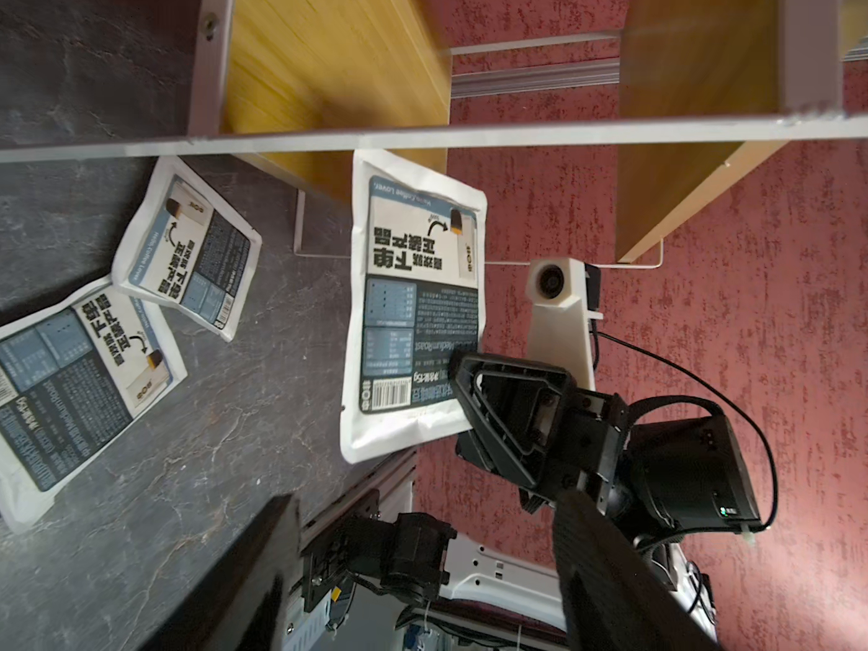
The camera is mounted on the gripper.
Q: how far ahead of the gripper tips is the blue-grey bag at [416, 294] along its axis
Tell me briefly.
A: Around 116 millimeters to go.
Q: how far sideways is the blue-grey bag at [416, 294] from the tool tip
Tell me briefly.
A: About 6 millimeters to the left, I think.
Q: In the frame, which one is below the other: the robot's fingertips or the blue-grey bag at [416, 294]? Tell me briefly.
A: The robot's fingertips appear below the blue-grey bag at [416, 294] in the frame.
